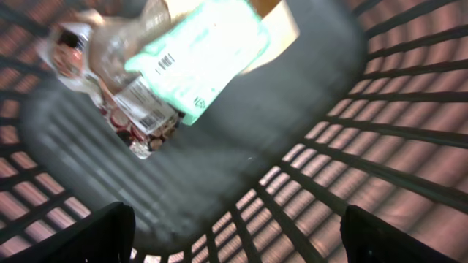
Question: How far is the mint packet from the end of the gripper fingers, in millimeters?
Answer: The fingertips are 156 mm from the mint packet.

